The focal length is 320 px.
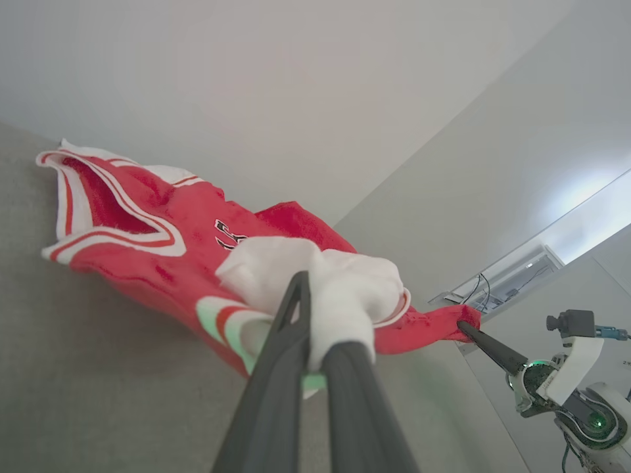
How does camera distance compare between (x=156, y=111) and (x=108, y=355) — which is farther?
(x=156, y=111)

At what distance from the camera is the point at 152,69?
0.376 meters

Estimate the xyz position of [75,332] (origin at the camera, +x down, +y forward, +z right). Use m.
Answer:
(0.058, 0.190, -0.144)

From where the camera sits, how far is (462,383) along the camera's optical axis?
1.739ft

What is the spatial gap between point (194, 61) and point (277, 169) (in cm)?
20.7

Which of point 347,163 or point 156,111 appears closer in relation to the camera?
point 156,111

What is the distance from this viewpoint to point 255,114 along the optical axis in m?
0.462

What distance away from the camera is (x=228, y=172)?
0.516 meters

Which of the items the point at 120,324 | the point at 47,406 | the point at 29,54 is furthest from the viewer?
the point at 29,54

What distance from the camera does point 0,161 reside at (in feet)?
0.779

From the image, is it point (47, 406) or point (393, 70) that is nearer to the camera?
point (47, 406)

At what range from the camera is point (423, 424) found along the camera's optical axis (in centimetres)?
37.2

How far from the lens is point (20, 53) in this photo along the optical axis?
0.321 meters

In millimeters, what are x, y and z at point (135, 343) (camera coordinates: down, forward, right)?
(70, 210, -118)

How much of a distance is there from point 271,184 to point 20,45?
0.356m

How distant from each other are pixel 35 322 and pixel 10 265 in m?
0.044

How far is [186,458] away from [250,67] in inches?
16.43

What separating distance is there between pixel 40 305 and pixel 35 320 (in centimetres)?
1.1

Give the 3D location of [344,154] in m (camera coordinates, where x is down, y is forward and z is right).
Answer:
(-0.147, 0.571, 0.050)

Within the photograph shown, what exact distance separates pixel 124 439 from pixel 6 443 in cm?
5.1

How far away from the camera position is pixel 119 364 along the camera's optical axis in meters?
0.195

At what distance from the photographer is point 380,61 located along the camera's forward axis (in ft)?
1.529

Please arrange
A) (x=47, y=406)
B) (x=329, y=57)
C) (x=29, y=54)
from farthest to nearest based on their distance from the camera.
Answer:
1. (x=329, y=57)
2. (x=29, y=54)
3. (x=47, y=406)
